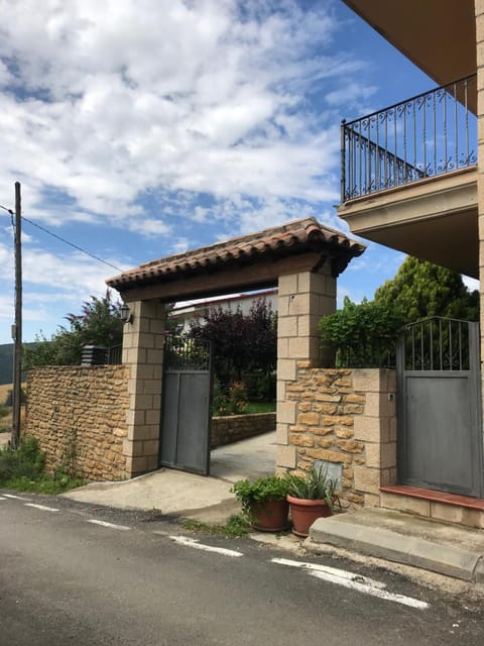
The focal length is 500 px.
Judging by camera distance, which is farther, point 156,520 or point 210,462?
point 210,462

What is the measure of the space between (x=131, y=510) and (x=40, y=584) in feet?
10.6

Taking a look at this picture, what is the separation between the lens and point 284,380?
6617mm

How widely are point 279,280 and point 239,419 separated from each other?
6.75 metres

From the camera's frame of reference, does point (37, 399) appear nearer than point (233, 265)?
No

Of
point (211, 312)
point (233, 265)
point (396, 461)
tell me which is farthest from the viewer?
point (211, 312)

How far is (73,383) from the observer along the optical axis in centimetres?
1144

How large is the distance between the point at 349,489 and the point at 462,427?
1.44 m

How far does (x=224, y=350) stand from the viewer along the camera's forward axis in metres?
16.6

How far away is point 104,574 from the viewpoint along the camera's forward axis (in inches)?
175

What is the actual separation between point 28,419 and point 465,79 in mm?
13135

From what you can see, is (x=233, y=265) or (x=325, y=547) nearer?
(x=325, y=547)

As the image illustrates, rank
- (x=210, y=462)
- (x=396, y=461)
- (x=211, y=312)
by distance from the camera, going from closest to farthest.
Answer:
(x=396, y=461), (x=210, y=462), (x=211, y=312)

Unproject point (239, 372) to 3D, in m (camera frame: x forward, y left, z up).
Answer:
(16.84, 0.08, -1.67)

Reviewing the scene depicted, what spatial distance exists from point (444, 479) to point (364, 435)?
925 mm

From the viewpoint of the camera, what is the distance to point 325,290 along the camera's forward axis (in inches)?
266

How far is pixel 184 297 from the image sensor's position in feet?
29.2

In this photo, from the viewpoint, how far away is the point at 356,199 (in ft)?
22.6

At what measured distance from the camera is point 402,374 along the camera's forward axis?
5.79 meters

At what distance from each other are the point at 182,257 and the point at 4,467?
22.9ft

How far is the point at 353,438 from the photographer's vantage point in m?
5.79

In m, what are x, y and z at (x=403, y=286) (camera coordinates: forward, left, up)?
(11.14, -3.58, 0.81)

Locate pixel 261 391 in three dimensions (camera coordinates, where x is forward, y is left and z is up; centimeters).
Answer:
(1689, -66, -228)
